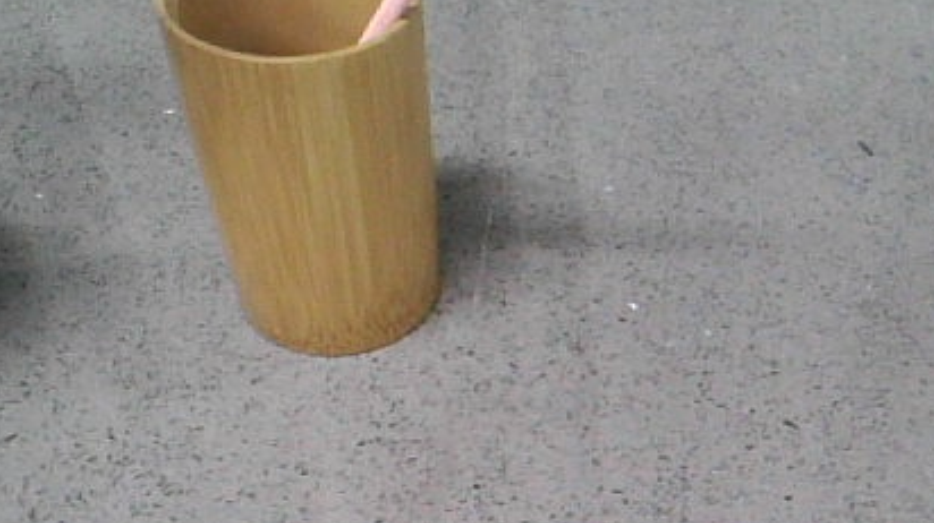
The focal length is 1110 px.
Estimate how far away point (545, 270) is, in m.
0.456
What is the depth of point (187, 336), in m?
0.425
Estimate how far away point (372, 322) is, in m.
0.410
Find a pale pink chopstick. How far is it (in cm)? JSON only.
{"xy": [393, 3], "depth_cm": 33.2}
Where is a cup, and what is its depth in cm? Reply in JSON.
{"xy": [307, 118], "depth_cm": 33.7}
